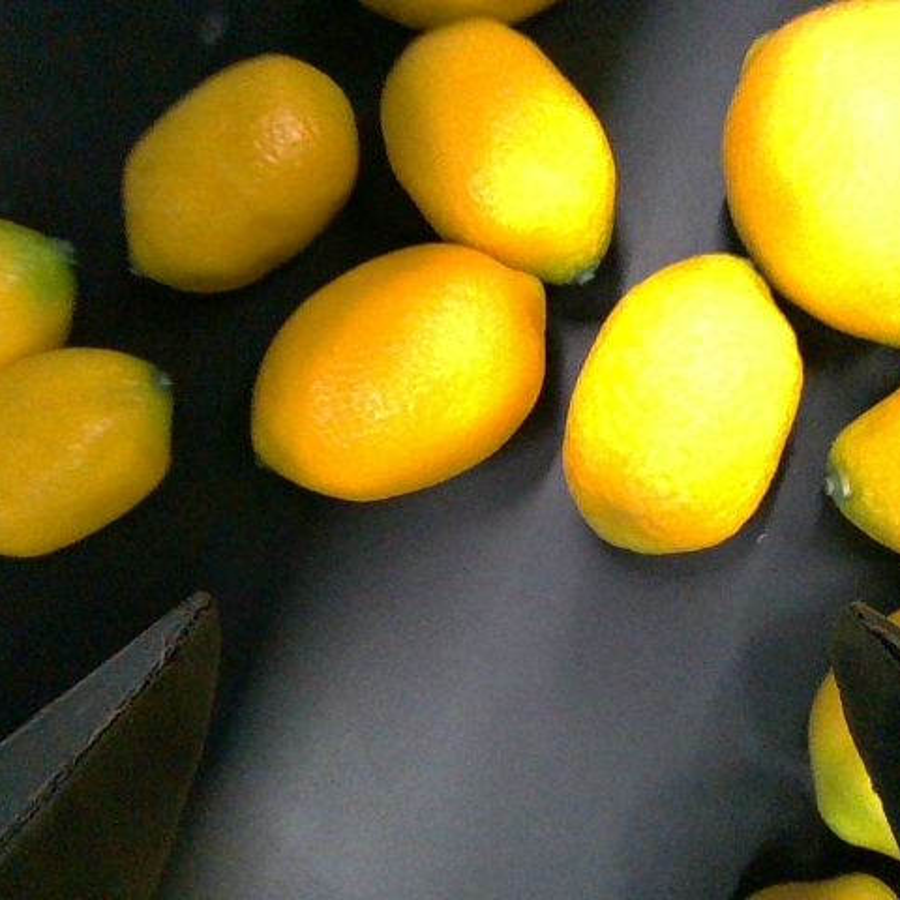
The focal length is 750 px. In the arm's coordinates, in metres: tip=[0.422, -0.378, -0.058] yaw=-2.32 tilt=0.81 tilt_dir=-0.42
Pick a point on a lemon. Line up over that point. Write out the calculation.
Lemon: at (685, 394)
Where the gripper would land: (622, 634)
Offset right in the image ≈ 0.021 m
Offset up in the image ≈ 0.052 m
Image right, in the arm's axes = (cos(yaw), sin(yaw)) = (cos(-2.32), sin(-2.32)) = (-0.681, -0.732)
Image up, in the arm's axes = (-sin(yaw), cos(yaw)) = (0.732, -0.681)
Move = offset right × image right + offset up × image up = 0.021 × (-0.681, -0.732) + 0.052 × (0.732, -0.681) = (0.024, -0.051) m
Target = tip + move = (0.422, -0.378) + (0.024, -0.051) = (0.446, -0.429) m
Distance to move = √(0.024² + (-0.051)²) = 0.056 m
Already lined up (within 0.02 m)? 0.056 ≥ 0.02, so no
